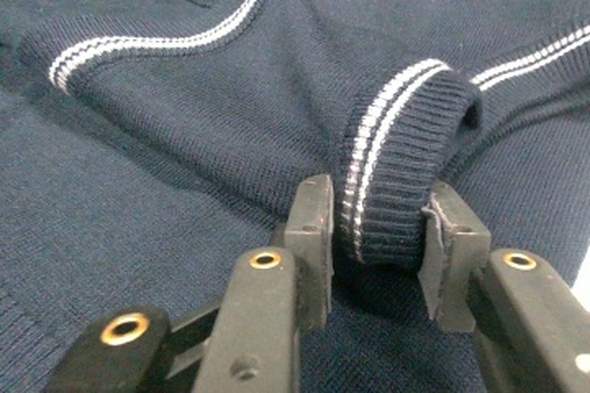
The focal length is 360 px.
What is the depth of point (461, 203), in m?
0.086
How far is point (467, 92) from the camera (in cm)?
9.8
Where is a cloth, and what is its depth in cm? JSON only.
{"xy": [179, 103], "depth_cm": 14.1}
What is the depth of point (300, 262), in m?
0.076
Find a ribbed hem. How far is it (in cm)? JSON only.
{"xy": [381, 220], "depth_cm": 9.0}
